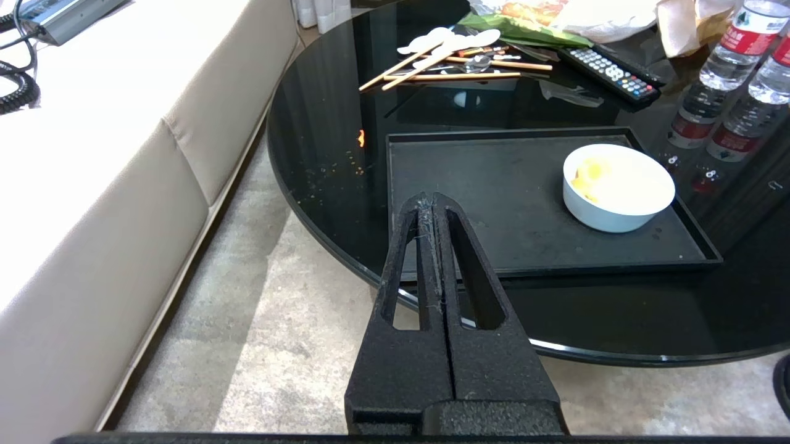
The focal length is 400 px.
The span of the dish at (x=618, y=187) from edge to edge is 124mm.
The dish at (x=618, y=187) lies at roughly 512mm from the camera.
